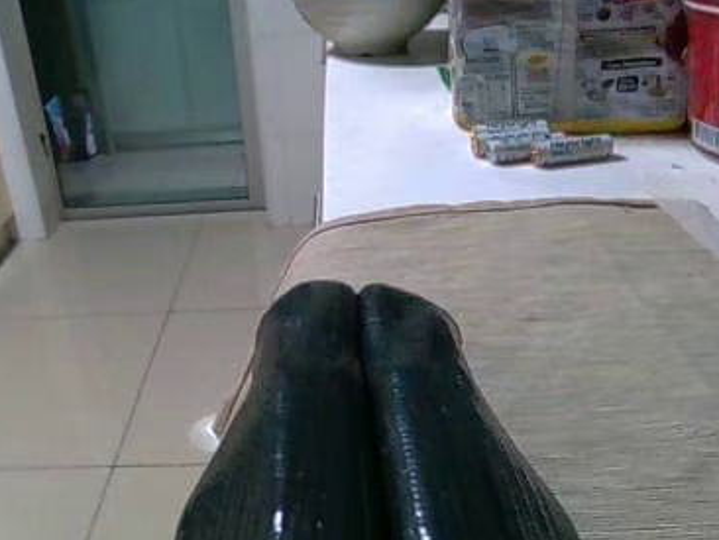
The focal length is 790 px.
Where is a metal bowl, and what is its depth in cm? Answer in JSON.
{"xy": [364, 22], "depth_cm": 71.3}
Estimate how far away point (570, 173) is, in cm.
45.2
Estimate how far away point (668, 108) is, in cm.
48.7
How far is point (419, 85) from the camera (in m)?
0.644
